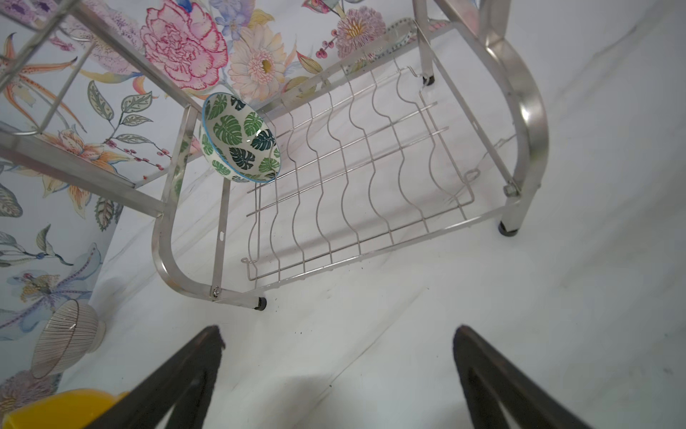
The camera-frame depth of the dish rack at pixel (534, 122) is 13 cm.
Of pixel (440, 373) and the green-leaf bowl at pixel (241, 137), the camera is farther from the green-leaf bowl at pixel (241, 137).
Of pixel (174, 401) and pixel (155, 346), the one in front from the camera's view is pixel (174, 401).
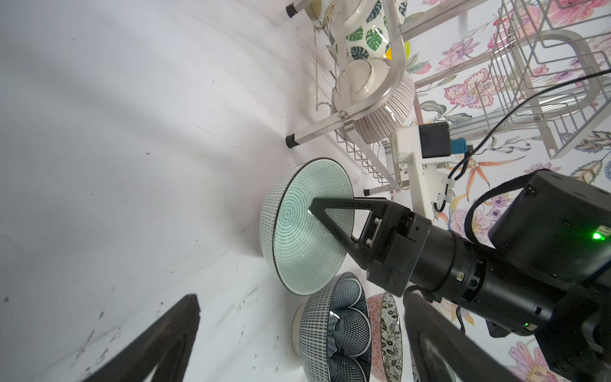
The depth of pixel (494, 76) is 61 cm.
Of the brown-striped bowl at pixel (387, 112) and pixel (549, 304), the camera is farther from the brown-striped bowl at pixel (387, 112).
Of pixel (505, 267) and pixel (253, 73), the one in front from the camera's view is pixel (505, 267).
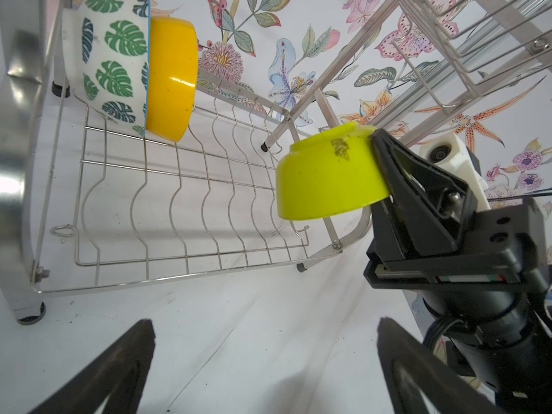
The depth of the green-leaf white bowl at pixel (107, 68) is 16 cm.
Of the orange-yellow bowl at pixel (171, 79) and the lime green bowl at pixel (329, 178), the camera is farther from the orange-yellow bowl.
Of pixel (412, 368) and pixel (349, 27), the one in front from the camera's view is pixel (412, 368).
